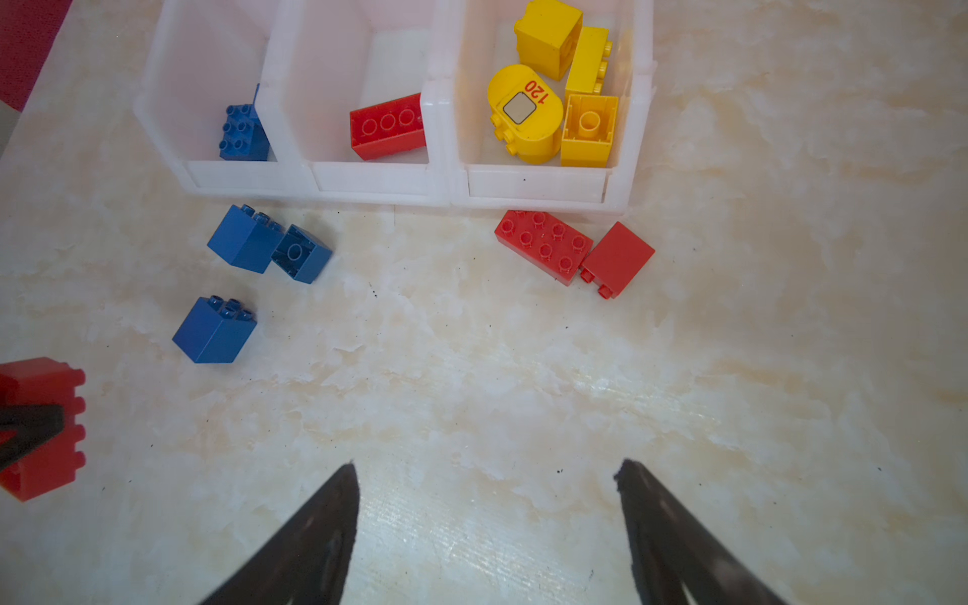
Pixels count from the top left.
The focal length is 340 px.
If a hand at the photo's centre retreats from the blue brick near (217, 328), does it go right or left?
right

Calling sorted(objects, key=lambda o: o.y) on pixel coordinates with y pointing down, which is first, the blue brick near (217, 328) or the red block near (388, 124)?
the red block

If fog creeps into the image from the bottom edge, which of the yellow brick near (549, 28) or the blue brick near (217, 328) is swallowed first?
the blue brick

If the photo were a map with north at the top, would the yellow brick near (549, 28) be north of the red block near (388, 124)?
yes

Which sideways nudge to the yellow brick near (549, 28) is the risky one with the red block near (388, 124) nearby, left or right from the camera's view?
left

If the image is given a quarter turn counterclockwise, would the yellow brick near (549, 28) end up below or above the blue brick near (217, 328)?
above

